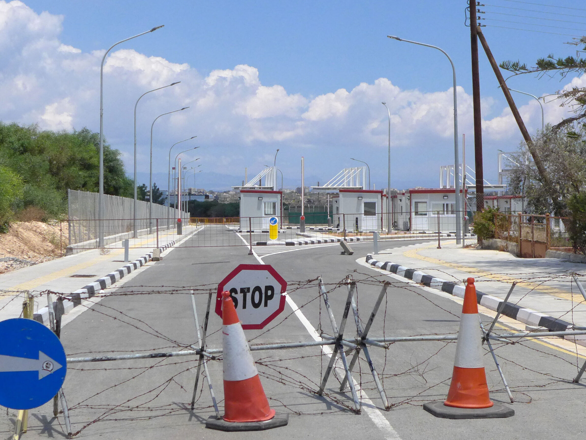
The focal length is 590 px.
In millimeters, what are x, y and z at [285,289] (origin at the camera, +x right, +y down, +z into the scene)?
(-66, 614, 5216)

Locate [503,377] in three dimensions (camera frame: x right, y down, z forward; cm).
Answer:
(183, 137, 511)

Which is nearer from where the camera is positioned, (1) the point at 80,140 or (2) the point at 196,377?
(2) the point at 196,377

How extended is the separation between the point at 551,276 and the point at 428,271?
12.5 ft

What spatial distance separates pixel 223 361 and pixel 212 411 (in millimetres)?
664

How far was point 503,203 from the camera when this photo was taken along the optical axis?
5151cm

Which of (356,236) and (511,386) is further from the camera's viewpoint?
(356,236)

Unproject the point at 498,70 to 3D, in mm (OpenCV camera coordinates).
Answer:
(7933, -5775, 22782)

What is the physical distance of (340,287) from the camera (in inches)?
499

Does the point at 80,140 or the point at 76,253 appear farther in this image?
the point at 80,140

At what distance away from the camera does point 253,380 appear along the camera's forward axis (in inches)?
178

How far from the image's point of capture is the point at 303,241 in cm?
3043

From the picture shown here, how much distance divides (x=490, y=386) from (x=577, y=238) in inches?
479

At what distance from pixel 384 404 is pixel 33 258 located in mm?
18691

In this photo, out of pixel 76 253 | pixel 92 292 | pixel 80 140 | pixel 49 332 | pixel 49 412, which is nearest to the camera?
pixel 49 332

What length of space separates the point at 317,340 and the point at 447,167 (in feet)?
154

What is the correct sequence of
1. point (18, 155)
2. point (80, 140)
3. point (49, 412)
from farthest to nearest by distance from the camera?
point (80, 140) > point (18, 155) > point (49, 412)

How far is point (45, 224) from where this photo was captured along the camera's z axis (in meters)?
27.6

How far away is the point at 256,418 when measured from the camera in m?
4.48

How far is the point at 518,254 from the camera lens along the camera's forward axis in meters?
19.3

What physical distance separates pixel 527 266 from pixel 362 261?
19.4 ft

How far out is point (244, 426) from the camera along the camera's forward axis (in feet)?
14.4

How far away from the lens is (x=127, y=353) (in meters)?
6.97
